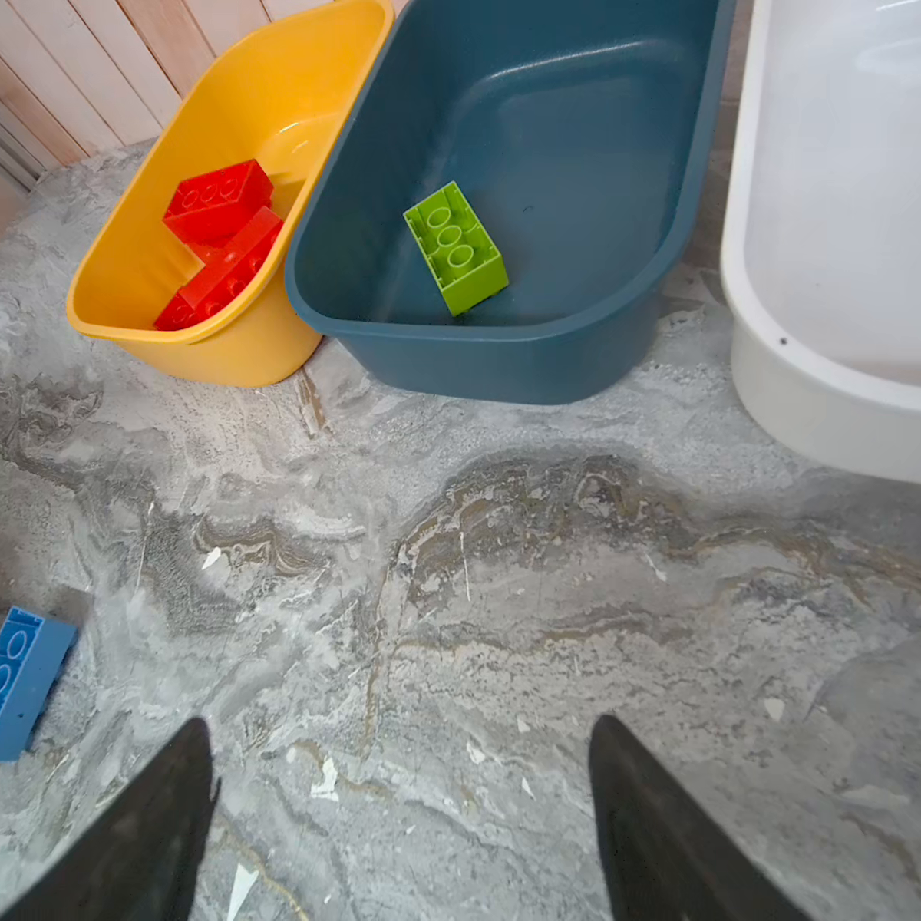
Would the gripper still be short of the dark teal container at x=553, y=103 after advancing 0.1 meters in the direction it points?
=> Yes
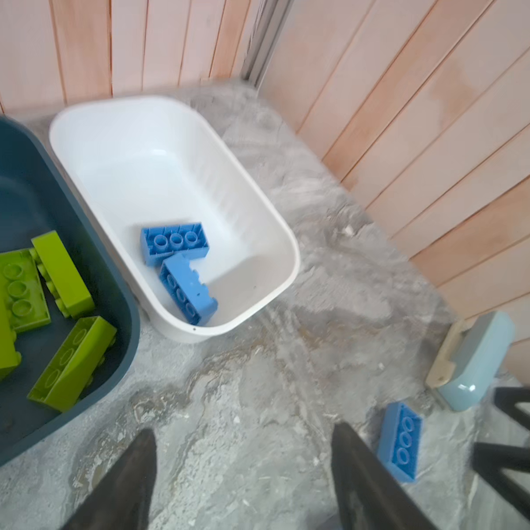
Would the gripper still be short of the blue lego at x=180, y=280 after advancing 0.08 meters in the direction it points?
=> Yes
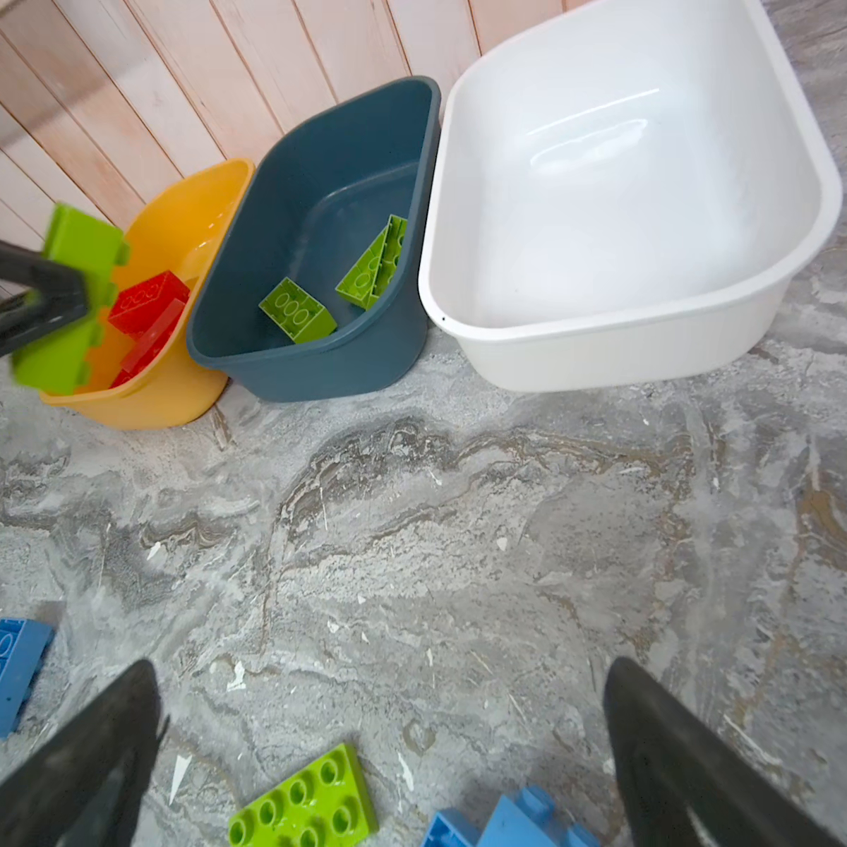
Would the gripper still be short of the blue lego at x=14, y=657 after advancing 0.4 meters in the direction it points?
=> No
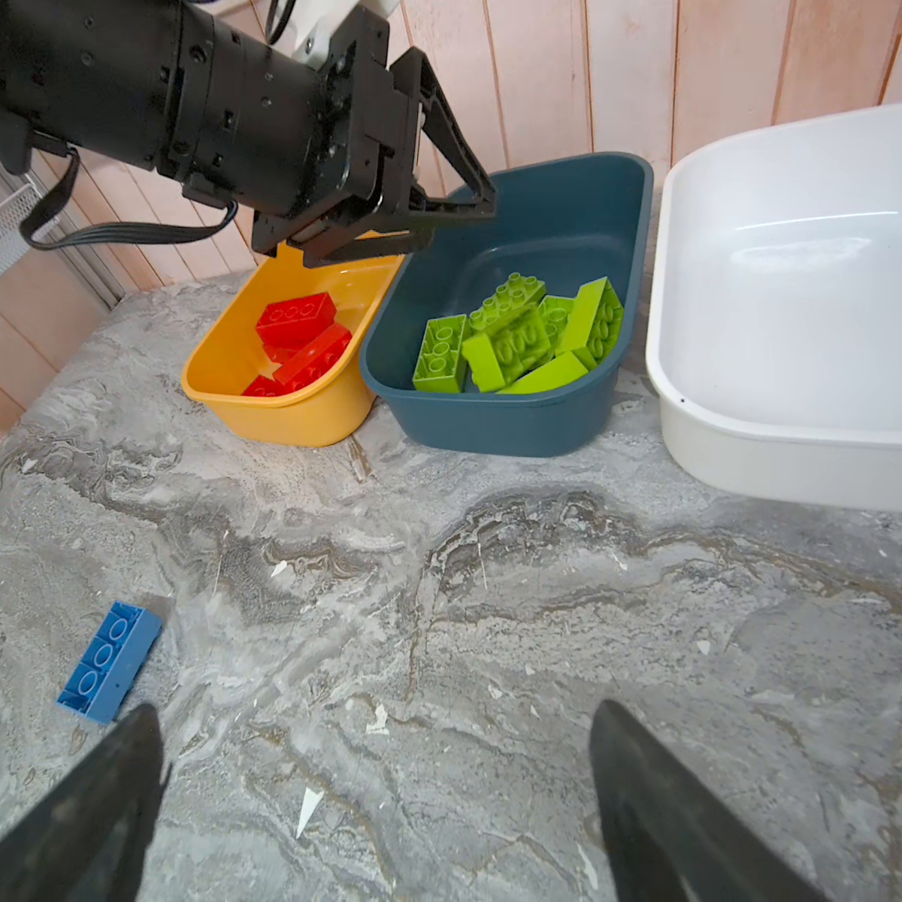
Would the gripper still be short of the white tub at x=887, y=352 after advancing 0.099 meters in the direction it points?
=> Yes
